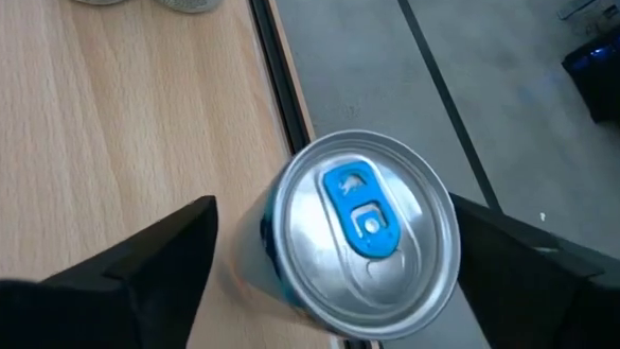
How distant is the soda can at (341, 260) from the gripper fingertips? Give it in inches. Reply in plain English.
Something like 1.3 in.
